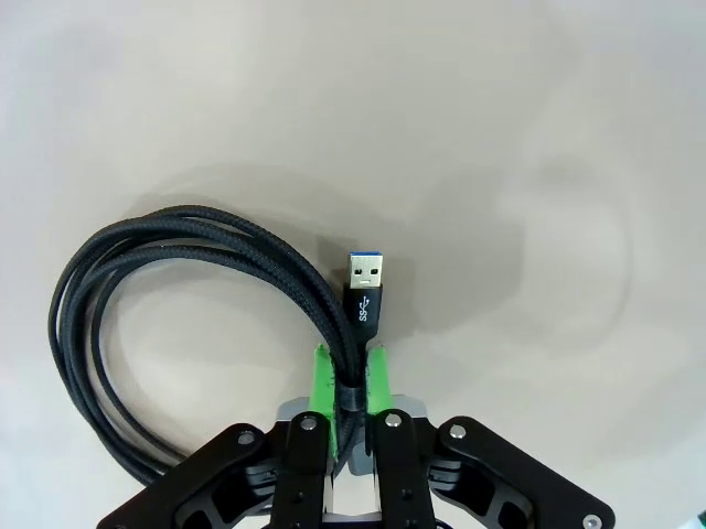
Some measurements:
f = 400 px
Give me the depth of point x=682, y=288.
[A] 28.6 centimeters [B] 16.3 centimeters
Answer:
[B]
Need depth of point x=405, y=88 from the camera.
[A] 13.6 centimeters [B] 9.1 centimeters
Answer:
[A]
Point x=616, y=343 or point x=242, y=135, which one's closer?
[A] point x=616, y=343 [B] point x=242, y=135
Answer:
[B]
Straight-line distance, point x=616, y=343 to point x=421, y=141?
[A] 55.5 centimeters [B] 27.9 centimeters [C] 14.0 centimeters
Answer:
[C]
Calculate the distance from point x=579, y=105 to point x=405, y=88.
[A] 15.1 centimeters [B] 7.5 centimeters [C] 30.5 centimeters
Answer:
[B]
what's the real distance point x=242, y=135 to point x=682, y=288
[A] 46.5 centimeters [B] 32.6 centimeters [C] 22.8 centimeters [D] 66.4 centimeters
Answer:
[C]
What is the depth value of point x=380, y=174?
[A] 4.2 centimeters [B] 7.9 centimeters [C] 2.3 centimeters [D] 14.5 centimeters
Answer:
[D]
